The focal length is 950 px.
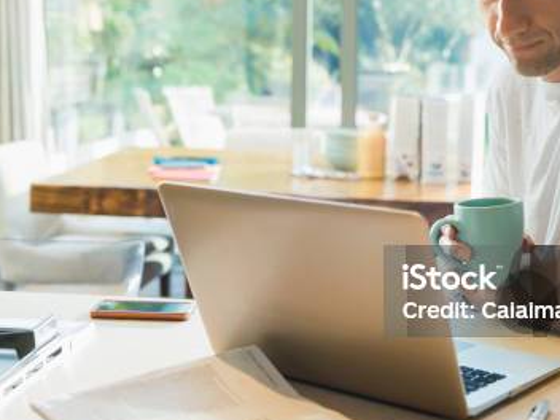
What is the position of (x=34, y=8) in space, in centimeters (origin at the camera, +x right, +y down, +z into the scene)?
(-140, -115, 539)

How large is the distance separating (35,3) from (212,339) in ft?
15.7

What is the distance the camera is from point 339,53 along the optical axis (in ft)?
16.9

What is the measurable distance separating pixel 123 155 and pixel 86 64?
239cm

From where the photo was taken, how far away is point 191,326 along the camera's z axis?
45.7 inches

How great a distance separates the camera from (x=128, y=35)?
547cm

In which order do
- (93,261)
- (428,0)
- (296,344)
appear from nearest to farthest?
(296,344), (93,261), (428,0)

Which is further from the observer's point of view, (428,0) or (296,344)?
(428,0)

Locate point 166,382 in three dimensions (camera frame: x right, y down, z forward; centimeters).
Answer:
(-11, 16, 89)

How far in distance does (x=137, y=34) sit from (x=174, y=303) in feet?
14.5

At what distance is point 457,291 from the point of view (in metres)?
1.19

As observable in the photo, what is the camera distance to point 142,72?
5482 mm

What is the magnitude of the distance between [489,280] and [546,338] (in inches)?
3.9

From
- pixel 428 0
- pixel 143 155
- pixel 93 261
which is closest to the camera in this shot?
pixel 93 261

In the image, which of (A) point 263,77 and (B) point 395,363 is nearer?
(B) point 395,363

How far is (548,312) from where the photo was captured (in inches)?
46.2

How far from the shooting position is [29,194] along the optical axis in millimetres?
2923

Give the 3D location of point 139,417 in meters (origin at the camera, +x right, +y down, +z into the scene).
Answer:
(-0.12, 0.18, 0.81)

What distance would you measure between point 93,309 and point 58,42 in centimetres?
464

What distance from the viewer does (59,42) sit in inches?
220

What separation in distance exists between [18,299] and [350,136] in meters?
1.74

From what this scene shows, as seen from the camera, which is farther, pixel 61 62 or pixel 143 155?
pixel 61 62

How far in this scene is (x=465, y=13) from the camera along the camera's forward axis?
5038 millimetres
